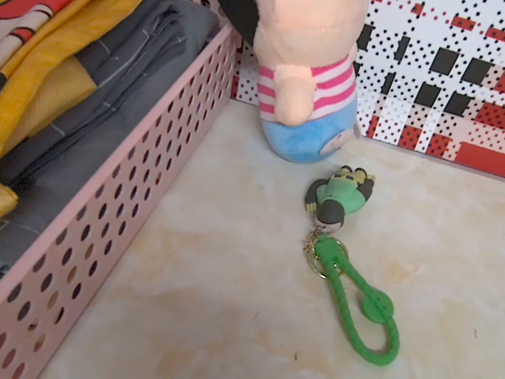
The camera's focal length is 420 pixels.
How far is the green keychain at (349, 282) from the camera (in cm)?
29.4
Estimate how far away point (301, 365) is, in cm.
25.2
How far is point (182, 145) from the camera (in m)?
0.30
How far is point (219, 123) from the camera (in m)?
0.36
